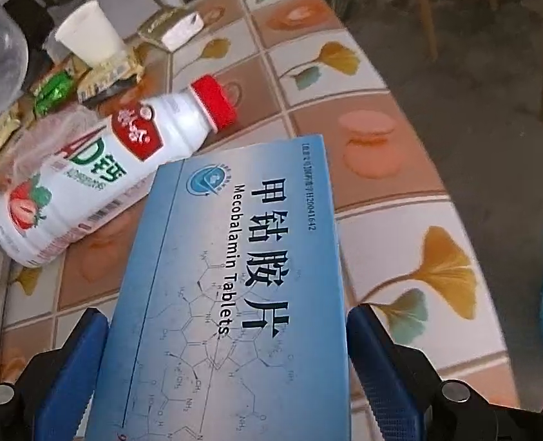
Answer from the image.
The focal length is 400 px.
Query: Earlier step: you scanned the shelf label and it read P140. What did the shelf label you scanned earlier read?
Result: It read P140
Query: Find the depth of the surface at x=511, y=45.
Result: About 82.4 cm.
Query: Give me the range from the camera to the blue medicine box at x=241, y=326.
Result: About 10.6 cm.
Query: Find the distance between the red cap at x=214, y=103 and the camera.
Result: About 26.4 cm.
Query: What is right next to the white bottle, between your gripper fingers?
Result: A blue tablet box
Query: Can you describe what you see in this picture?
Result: A light blue box labelled Mecobalamin Tablets is between two dark gripper fingers, with a white bottle with a red cap and other small items behind it on a tile-patterned surface.
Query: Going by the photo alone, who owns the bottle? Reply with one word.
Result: Unknown
